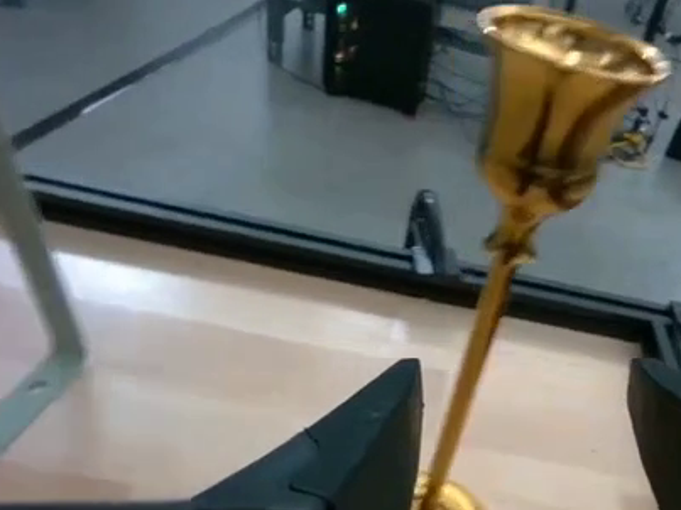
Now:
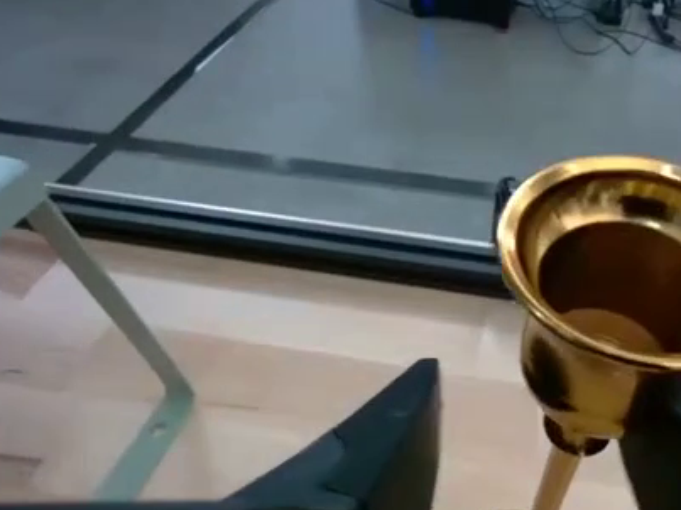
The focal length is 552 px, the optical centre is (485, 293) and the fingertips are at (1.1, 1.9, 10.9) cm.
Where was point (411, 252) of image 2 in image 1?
[323, 244]
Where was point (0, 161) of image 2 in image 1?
out of view
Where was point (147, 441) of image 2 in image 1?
[22, 399]
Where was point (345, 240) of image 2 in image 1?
[260, 228]
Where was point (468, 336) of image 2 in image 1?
[380, 325]
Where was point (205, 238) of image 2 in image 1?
[107, 213]
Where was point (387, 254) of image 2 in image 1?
[300, 243]
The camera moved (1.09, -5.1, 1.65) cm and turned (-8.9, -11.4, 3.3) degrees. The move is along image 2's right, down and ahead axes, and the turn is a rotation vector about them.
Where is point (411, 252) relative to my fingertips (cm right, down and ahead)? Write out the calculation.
Match in image 1: (323, 244)
Lens distortion: small
Corrected for the turn = (323, 244) rotated by (8.9, 11.4, -3.3) degrees = (430, 165)
Shift in y = 165 − 252 = -87 px
Pixels from centre = 165 − 293 = -128 px
Depth = (focal length × move down − pixels from centre × move ahead) / shift = (552 × (-5.1) − (-128) × 1.65) / (-87) = (-2815.2 − (-211.2)) / (-87) = -2604 / (-87) = 29.9 cm
Right of the camera = (x − centre x) × depth / focal length = (411 − 485) × 29.9 / 552 = -4.0 cm
Down from the camera = (y − centre y) × depth / focal length = (252 − 293) × 29.9 / 552 = -2.2 cm
From the fingertips = (right, down, depth) − fingertips = (-4.0, -2.2, 29.9) − (1.1, 1.9, 10.9) = (-5.1, -4.1, 19.0) cm
Is that point where the fingertips would close? no
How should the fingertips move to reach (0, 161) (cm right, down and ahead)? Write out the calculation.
Match in image 1: out of view, so can't triangulate
Depth by eye ≈ 15.5 cm
Right of the camera ≈ -13.8 cm
Down from the camera ≈ -3.8 cm
From the fingertips = (right, down, depth) − fingertips = (-13.8, -3.8, 15.5) − (1.1, 1.9, 10.9) = (-14.9, -5.7, 4.6) cm
Is that point where the fingertips would close? no
